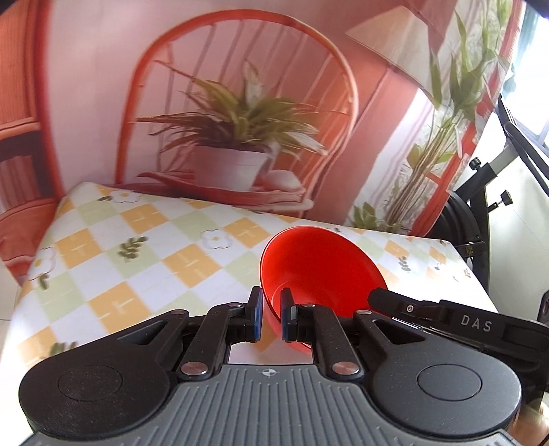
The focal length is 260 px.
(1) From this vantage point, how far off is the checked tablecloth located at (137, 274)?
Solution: about 0.279 meters
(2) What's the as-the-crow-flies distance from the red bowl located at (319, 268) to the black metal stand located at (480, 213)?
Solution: about 0.854 meters
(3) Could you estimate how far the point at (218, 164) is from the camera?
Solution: about 0.456 meters
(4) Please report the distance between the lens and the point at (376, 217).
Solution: about 0.686 meters
